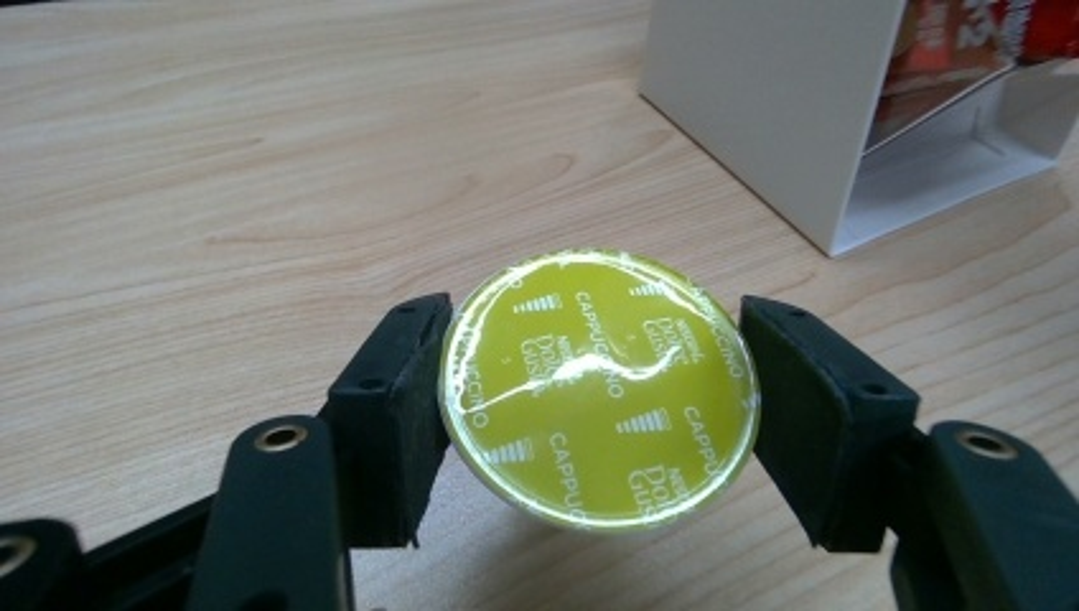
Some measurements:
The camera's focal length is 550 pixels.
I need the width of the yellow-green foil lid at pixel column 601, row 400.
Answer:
Around 1.8 in across.
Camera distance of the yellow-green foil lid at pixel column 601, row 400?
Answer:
Around 3.1 in.
